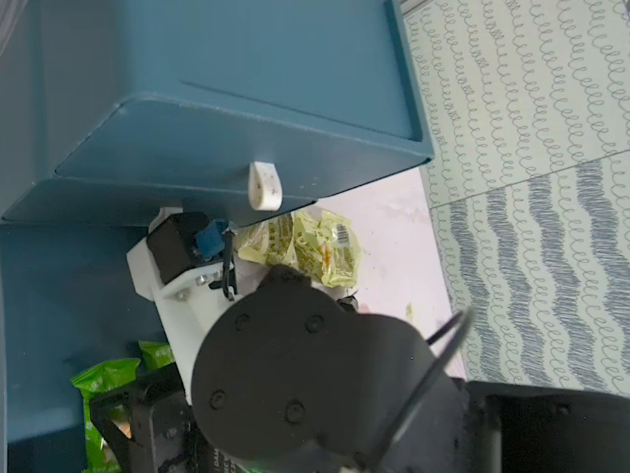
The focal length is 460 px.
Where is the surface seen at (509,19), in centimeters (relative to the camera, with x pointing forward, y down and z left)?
(82.0, -30.8, -27.4)

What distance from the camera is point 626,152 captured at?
739mm

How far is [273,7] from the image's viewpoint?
19.2cm

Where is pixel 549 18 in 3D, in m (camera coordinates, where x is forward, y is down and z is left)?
(0.791, -0.293, -0.313)

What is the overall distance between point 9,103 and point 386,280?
52.8 centimetres

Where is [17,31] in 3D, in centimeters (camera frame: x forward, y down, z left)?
(19.0, -9.3, 14.0)

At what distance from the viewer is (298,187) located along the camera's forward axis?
273 millimetres

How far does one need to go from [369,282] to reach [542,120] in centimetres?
36.6

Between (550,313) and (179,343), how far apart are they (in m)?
0.670

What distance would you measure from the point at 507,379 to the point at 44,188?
0.778 m

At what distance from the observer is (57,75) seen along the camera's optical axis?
159mm

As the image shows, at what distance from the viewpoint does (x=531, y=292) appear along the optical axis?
79.9 centimetres

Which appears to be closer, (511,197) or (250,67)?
(250,67)

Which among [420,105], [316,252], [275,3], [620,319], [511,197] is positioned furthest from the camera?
[511,197]

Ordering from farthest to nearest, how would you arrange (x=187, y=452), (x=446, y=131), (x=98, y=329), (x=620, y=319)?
(x=446, y=131)
(x=620, y=319)
(x=98, y=329)
(x=187, y=452)

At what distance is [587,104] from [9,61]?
75.6 cm

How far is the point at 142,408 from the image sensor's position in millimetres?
216

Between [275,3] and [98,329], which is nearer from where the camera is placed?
[275,3]

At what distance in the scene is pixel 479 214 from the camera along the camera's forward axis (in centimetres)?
84.2

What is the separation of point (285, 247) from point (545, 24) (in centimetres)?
55.3

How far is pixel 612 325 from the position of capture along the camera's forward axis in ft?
2.449

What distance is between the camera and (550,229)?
0.786m

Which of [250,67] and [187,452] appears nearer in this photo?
[250,67]
